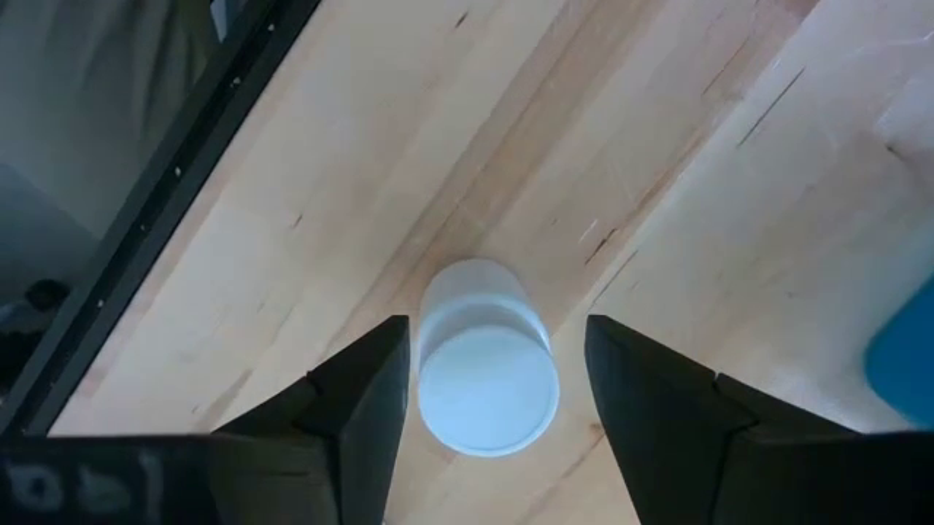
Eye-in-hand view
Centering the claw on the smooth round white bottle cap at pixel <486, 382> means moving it 0.005 m to the left and 0.009 m down.
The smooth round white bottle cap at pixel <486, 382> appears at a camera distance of 0.108 m.
